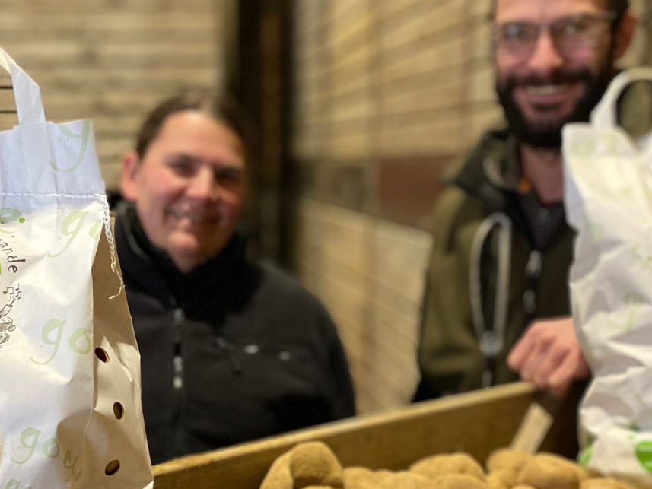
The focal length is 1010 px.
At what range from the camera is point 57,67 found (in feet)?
13.2

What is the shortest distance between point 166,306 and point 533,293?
80cm

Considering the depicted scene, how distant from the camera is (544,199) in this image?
234 cm

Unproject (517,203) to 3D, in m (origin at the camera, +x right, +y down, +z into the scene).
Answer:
(0.42, -0.09, 2.35)

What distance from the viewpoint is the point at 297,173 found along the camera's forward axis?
7381 millimetres

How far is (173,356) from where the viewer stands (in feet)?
7.03

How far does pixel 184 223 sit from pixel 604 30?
94 cm

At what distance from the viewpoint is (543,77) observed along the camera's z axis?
7.28ft

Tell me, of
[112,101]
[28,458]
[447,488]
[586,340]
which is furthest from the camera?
[112,101]

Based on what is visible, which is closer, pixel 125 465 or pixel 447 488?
pixel 125 465

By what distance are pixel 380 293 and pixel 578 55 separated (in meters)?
2.58

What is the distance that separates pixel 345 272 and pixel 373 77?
1.11 metres

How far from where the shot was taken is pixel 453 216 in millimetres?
2513

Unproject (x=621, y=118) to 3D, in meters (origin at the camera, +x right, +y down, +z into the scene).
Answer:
(0.63, -0.26, 2.33)

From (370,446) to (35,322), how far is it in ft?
2.46

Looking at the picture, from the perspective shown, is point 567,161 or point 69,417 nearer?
point 69,417

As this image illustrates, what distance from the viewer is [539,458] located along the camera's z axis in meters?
1.55

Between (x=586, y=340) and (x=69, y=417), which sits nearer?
(x=69, y=417)

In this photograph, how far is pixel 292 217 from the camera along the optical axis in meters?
7.53

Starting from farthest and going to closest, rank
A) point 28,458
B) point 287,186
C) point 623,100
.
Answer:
point 287,186, point 623,100, point 28,458

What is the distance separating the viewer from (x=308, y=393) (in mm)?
2248

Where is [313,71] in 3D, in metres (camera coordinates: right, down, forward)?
(-0.10, -1.07, 6.52)

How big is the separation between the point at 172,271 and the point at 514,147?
81 centimetres
